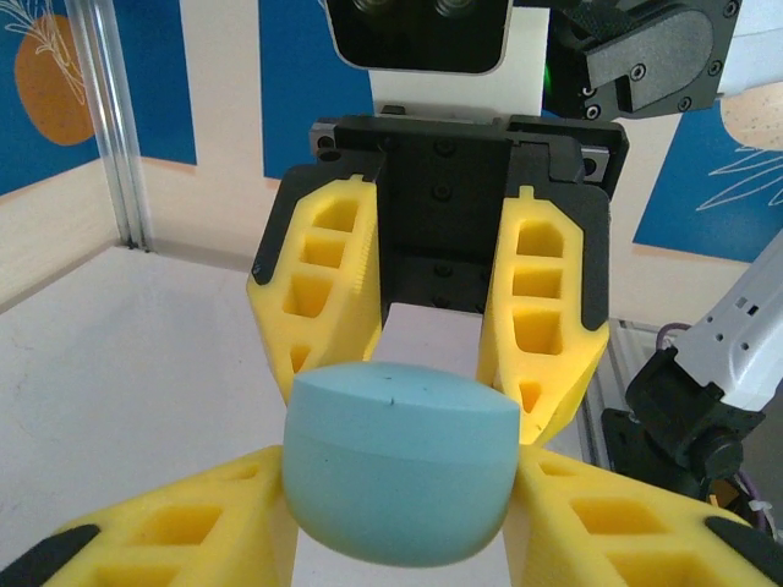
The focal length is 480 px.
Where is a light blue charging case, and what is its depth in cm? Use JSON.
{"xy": [400, 453], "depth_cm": 6.3}
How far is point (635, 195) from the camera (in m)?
0.63
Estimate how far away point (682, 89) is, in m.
0.20
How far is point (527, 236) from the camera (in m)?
0.12
